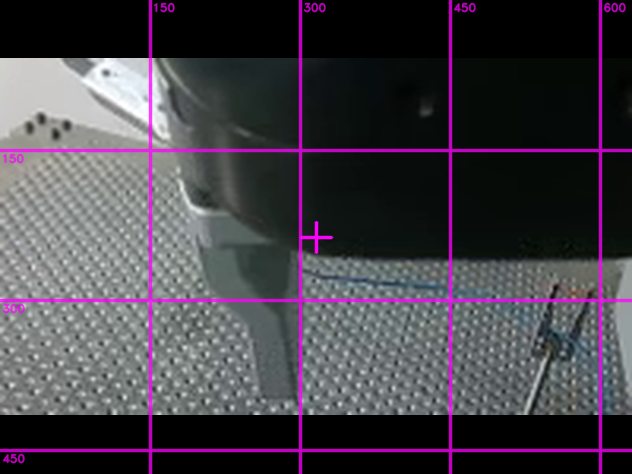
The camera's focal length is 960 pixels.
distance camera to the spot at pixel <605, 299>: 1007 mm
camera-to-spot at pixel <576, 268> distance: 1063 mm
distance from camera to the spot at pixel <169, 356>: 803 mm
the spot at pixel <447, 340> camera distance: 891 mm
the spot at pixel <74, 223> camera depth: 967 mm
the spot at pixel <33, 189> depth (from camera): 1014 mm
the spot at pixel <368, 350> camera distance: 856 mm
